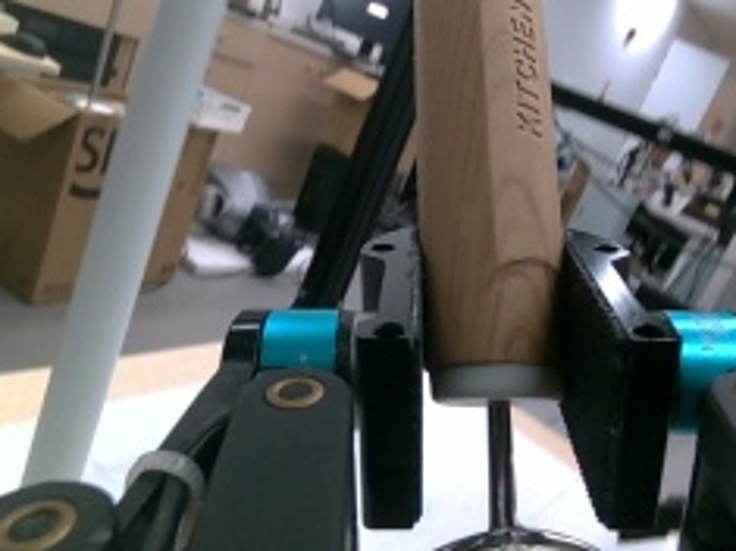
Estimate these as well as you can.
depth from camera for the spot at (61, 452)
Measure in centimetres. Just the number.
24.2

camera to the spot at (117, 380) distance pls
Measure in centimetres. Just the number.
52.8

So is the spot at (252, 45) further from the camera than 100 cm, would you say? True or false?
True

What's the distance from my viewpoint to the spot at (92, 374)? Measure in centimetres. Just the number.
23.4

